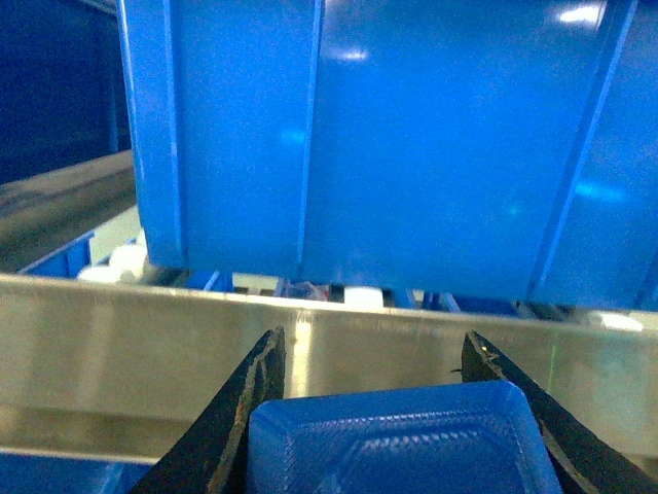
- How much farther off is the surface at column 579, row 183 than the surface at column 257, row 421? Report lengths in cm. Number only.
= 16.0
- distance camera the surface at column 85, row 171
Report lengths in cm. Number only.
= 36.9
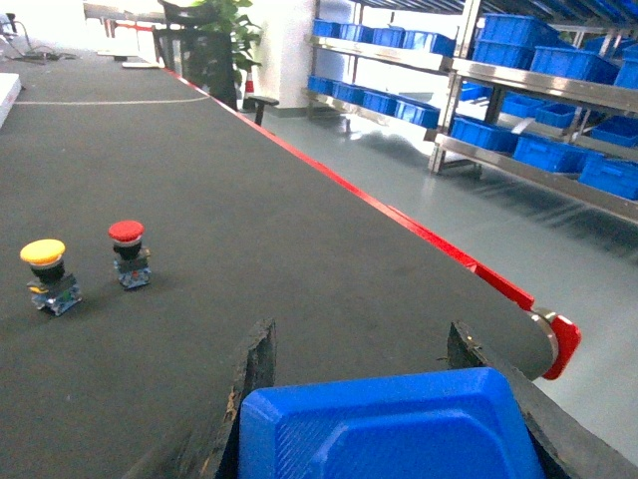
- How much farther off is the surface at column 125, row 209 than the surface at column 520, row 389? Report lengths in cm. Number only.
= 61.3
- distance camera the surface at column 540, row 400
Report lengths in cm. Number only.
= 7.1
